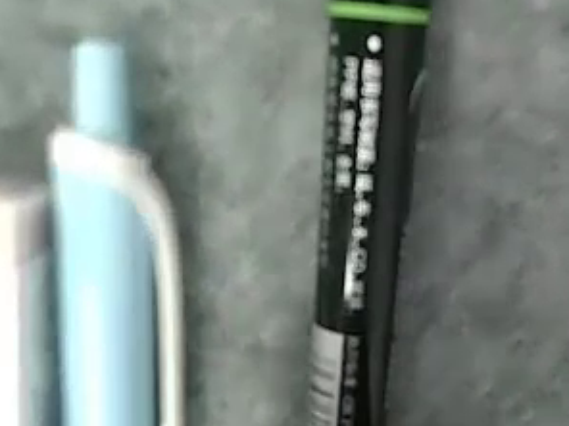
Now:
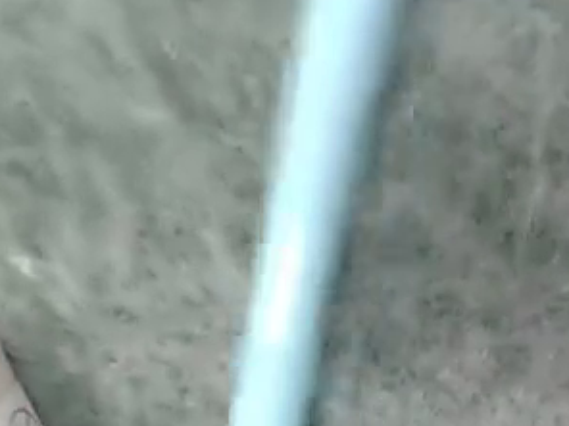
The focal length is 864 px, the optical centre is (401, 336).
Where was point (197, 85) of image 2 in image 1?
out of view
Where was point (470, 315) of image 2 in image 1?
[543, 15]
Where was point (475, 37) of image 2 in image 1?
out of view
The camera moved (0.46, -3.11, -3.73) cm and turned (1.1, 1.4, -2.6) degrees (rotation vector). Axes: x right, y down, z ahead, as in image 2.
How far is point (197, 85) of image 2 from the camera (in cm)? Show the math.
Same point in image 1: out of view, so can't triangulate
Estimated depth ≈ 12.5 cm
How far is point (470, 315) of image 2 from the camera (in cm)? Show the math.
Same point in image 1: (543, 15)
Lens distortion: small
With the camera's turn undone = (543, 15) rotated by (-1.1, -1.4, 2.6) degrees = (534, 41)
Disparity in y = 41 - 315 = -274 px
Pixels from centre = 41 - 336 = -295 px
Depth = (focal length × move down - pixels from centre × move ahead) / disparity = (864 × (-3.11) - (-295) × (-3.73)) / (-274) = (-2687.04 - 1100.35) / (-274) = -3787.39 / (-274) = 13.8 cm
